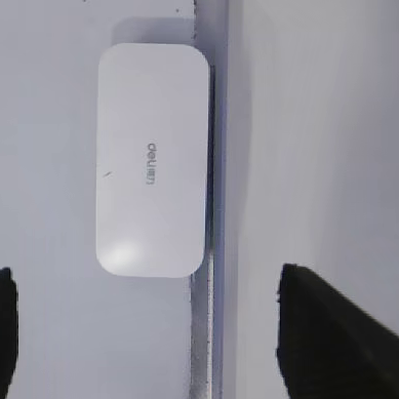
The eraser located at (152, 160) sits 0.279 meters from the camera.
